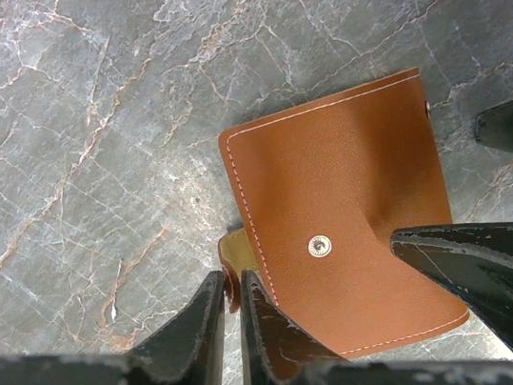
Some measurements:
To fit around the card holder near (341, 229), the fingers should spread three inches.
From the viewpoint of this photo, the card holder near (341, 229) is six inches away.
